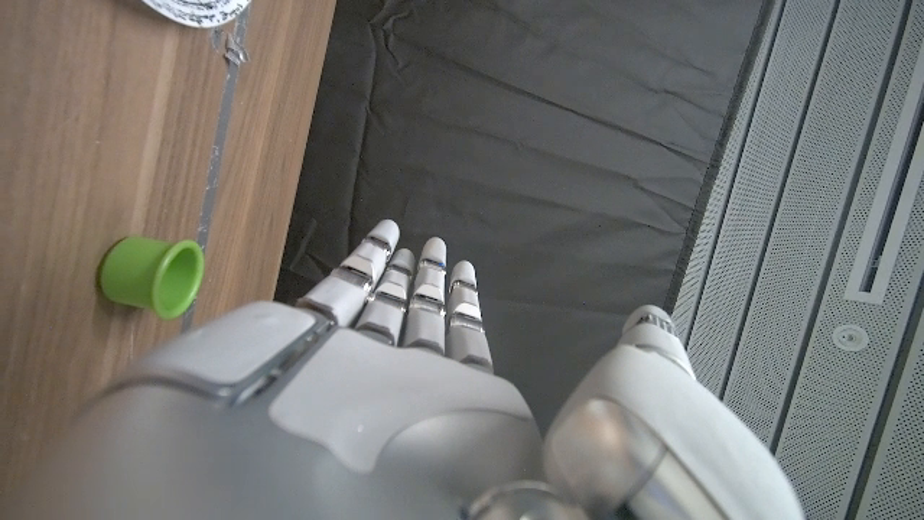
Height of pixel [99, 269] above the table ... 0.000 meters
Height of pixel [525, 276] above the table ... 0.444 meters
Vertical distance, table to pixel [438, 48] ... 0.169 meters
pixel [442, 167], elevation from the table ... 0.224 meters
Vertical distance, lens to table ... 0.157 meters
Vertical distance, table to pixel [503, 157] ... 0.333 meters
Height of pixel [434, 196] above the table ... 0.224 meters
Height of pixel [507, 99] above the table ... 0.311 meters
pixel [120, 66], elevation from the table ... 0.000 meters
